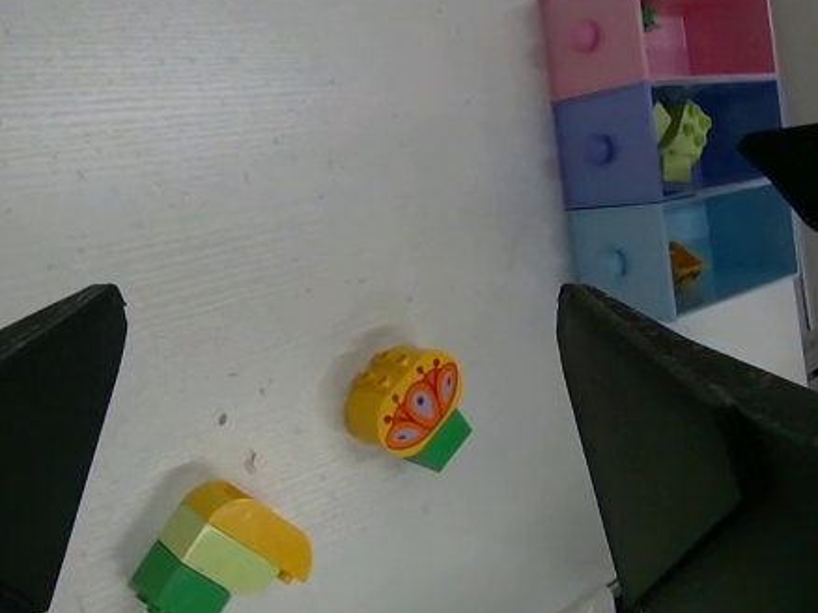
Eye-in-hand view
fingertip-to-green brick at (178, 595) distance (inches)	9
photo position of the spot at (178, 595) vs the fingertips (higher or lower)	lower
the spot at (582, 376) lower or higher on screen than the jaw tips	lower
